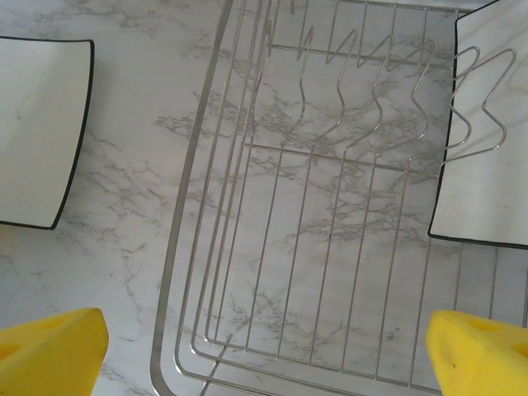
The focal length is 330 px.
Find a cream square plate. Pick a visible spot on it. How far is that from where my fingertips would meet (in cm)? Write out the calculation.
Where the fingertips would meet: pixel (265, 325), depth: about 9.3 cm
Cream square plate: pixel (44, 74), depth: about 38.5 cm
Ahead = object depth - fingertip depth = 38.5 - 9.3 = 29.2 cm
Right of the fingertips: about -26.3 cm
Down from the fingertips: about -18.7 cm
Total distance = sqrt(ahead^2 + right^2 + down^2) = sqrt(29.2^2 + (-26.3)^2 + (-18.7)^2) = 43.5 cm
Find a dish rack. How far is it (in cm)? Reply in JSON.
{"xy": [308, 280], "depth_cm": 32.9}
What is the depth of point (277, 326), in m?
0.326
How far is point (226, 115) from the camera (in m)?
0.358
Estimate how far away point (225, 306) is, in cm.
33.4
